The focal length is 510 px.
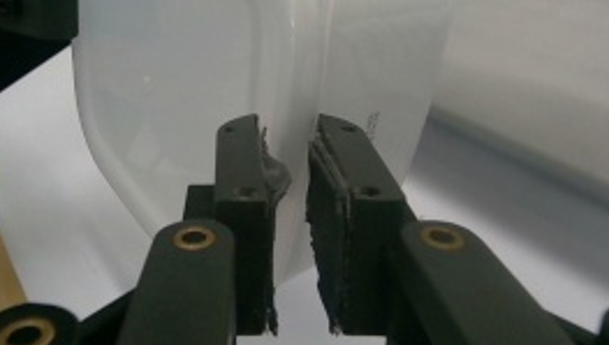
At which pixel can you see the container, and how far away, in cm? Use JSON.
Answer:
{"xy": [204, 38], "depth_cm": 13.6}

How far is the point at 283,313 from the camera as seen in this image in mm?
268

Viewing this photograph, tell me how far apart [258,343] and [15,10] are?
0.190 meters

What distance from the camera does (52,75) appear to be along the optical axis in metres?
0.479

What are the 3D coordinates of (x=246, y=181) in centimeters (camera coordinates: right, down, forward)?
(-0.9, 0.1, 8.0)

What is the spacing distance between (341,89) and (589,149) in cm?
19.4

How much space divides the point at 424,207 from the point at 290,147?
0.187 metres

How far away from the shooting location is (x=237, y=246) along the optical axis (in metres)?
0.077

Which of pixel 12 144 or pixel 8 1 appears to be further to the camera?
pixel 12 144

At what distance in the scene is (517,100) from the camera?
297 mm

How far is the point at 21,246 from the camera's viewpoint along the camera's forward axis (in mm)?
340

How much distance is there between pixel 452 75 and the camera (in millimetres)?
321

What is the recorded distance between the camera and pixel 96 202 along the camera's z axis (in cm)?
34.9

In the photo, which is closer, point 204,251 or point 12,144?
point 204,251

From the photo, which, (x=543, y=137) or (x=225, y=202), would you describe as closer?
(x=225, y=202)

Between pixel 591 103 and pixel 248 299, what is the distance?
26.6 centimetres

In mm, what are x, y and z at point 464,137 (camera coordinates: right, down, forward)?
(92, -21, 308)

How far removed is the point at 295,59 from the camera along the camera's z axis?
10.1 cm
